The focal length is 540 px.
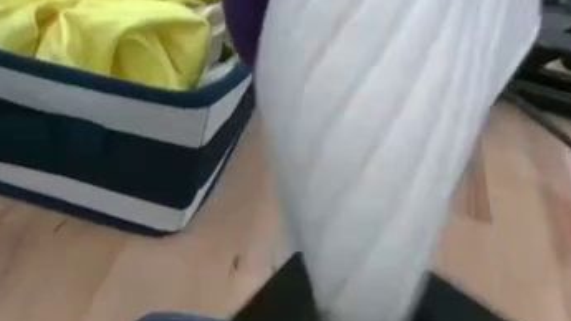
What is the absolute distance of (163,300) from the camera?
331 millimetres

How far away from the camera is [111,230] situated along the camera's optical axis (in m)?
0.37

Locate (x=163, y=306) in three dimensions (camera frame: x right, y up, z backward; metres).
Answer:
(-0.075, -0.090, -0.327)

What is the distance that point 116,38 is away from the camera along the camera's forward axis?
0.32 m

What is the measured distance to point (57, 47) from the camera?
0.32 m

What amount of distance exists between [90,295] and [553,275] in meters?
0.34

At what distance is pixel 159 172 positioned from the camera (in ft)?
1.03

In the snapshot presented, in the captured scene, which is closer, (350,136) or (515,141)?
(350,136)

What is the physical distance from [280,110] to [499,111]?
555 mm

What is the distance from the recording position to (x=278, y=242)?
1.260 feet

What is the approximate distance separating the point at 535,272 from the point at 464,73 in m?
0.38

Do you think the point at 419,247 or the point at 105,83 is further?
the point at 105,83

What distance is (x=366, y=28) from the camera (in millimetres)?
78

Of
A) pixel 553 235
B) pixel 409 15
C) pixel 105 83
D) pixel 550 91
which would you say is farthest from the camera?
pixel 550 91

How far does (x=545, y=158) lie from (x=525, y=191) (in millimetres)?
72

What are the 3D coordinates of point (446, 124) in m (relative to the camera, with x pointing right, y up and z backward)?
(0.024, 0.005, -0.079)

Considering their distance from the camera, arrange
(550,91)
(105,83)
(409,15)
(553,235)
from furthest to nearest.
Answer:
(550,91), (553,235), (105,83), (409,15)

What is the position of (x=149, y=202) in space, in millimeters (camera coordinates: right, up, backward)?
(-85, -27, -339)

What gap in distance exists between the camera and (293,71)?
82 millimetres

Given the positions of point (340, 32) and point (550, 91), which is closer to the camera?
point (340, 32)

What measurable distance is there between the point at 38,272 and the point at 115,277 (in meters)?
0.04

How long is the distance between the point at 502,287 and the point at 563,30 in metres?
0.33

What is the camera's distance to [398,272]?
3.16 inches
